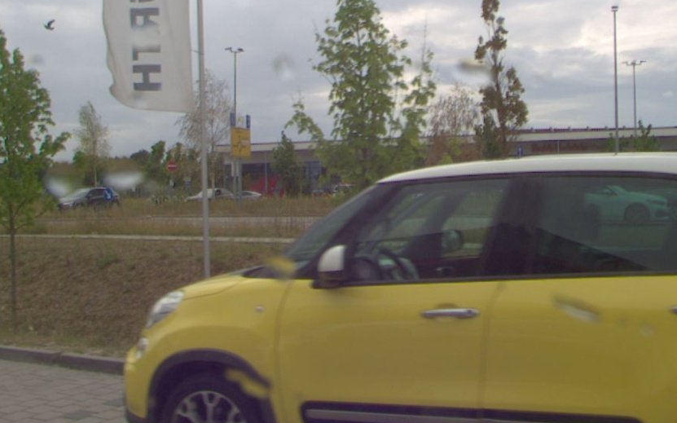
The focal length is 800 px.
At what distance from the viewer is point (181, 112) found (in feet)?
42.0

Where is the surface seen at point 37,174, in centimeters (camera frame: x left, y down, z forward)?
(497, -60, 1324)

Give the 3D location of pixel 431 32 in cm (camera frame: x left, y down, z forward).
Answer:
(-126, -231, 1069)

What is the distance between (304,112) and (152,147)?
57.0 m

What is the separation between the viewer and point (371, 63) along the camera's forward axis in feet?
32.3

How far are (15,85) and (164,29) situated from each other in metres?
2.58

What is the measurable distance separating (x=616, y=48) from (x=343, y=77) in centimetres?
3624

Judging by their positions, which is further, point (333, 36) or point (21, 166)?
point (21, 166)

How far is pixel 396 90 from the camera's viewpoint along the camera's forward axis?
1024 cm

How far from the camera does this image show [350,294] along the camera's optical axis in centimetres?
380

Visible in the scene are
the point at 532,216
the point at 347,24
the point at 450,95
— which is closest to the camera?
the point at 532,216

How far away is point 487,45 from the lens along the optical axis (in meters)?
19.4

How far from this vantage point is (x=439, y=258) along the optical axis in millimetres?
3556

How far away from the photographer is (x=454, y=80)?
40907mm

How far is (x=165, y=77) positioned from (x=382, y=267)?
9531 mm

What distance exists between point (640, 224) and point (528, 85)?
623 inches

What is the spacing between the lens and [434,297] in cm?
363

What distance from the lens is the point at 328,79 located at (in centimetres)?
1070

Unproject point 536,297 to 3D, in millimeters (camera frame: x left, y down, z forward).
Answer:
(-853, 357, 3445)

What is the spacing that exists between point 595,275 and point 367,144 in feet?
23.4

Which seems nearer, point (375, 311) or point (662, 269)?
point (662, 269)

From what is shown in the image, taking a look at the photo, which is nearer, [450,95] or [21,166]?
[21,166]

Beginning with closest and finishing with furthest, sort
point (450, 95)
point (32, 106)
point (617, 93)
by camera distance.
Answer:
1. point (32, 106)
2. point (450, 95)
3. point (617, 93)
